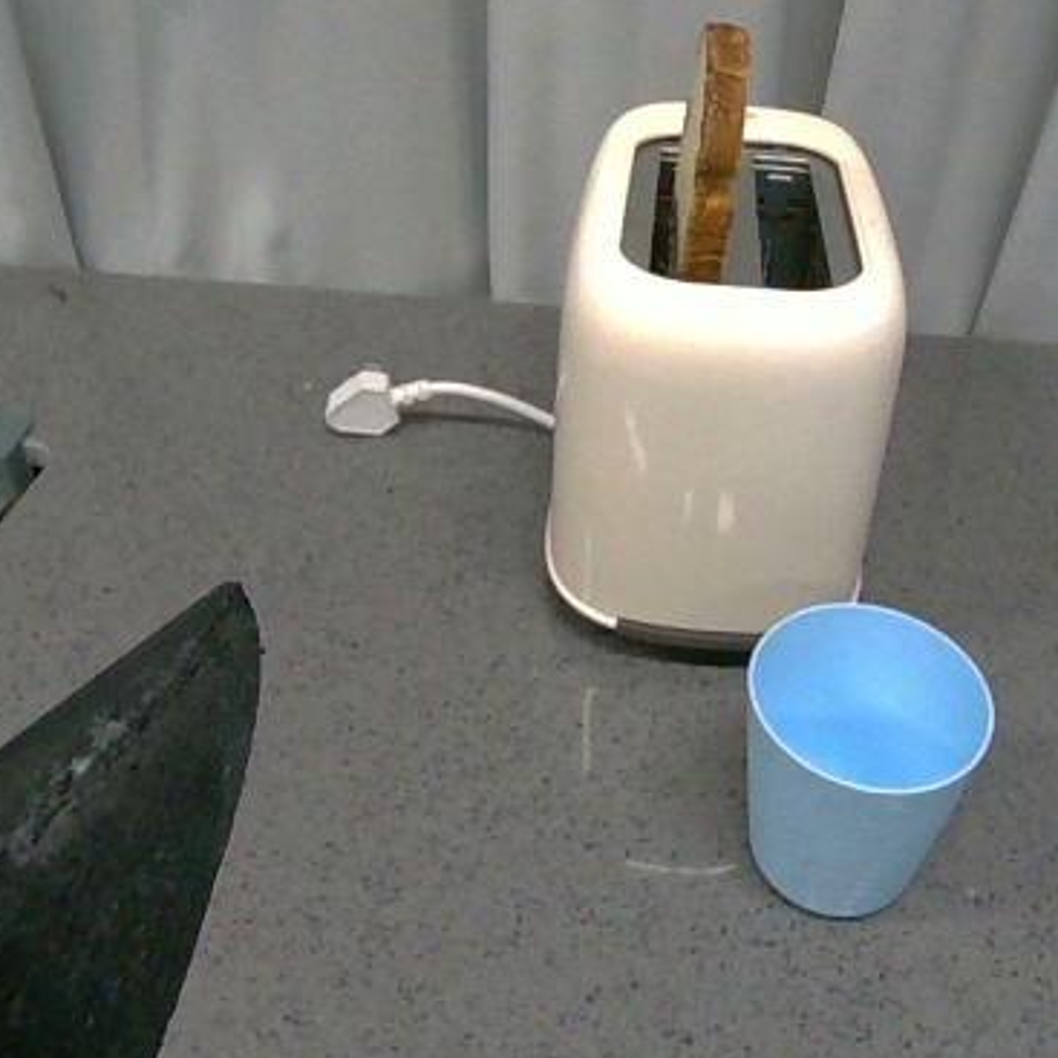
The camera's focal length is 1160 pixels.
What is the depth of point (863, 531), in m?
0.468
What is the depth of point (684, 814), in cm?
42.4
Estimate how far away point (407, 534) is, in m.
0.543
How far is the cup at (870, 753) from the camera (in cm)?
38.3
